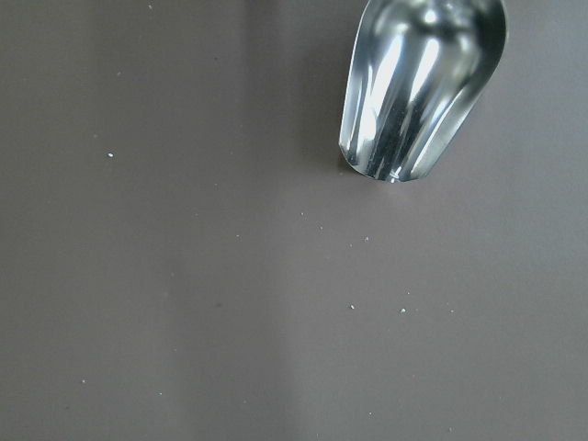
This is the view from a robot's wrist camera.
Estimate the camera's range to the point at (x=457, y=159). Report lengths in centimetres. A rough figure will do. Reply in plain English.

The point at (x=457, y=159) is at a depth of 32 centimeters.

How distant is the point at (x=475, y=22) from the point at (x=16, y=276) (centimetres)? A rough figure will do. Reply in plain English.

The point at (x=475, y=22) lies at a distance from the point at (x=16, y=276) of about 40 centimeters.

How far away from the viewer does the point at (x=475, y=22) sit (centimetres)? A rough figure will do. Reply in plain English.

Looking through the camera, the point at (x=475, y=22) is about 29 centimeters away.

